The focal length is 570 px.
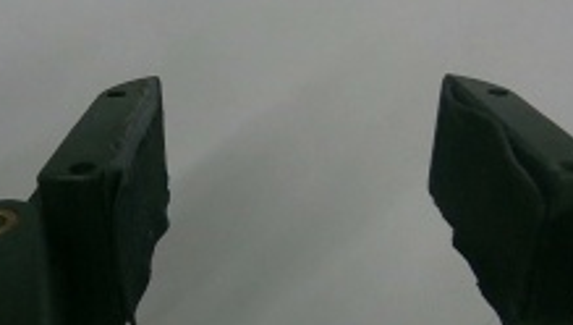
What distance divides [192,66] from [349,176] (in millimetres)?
58

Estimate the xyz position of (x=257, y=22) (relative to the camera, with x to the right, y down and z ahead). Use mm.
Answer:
(-9, -44, 176)

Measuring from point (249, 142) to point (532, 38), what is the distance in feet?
0.334

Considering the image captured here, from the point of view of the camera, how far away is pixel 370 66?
17.9cm

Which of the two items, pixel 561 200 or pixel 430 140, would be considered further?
pixel 430 140

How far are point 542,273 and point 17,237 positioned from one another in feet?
0.232

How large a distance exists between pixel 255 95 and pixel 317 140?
0.076 feet

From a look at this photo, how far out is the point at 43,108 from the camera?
0.525ft

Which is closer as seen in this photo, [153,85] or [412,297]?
[153,85]

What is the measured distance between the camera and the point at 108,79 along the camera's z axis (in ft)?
0.541

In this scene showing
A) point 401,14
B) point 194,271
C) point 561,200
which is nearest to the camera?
point 561,200

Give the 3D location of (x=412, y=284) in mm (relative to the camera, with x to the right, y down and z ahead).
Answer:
(36, 35, 168)

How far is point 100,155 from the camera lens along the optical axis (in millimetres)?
81

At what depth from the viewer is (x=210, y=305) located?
0.158m

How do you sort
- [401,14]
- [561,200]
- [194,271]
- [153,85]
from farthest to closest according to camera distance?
1. [401,14]
2. [194,271]
3. [153,85]
4. [561,200]

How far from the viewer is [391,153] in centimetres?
17.5

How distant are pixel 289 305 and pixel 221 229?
29 millimetres

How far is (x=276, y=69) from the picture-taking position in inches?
6.86

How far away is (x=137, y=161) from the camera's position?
3.43 inches

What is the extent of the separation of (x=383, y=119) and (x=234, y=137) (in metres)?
0.047

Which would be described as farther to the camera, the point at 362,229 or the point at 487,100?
the point at 362,229

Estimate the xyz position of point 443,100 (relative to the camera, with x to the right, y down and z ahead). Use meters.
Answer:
(0.028, -0.011, 0.104)

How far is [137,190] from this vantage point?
0.087m
